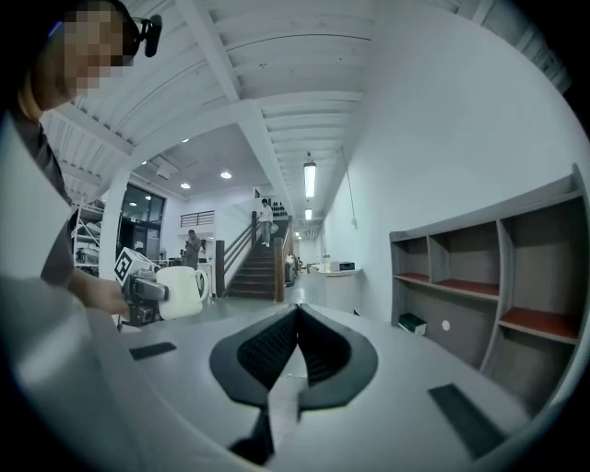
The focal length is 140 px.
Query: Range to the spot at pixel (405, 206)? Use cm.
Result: 77.5 centimeters
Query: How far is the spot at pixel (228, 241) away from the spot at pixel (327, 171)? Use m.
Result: 2.979 meters
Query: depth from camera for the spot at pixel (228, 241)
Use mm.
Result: 3456 millimeters
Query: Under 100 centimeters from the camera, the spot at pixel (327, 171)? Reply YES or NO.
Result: NO
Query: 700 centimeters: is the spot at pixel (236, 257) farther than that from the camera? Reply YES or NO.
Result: NO
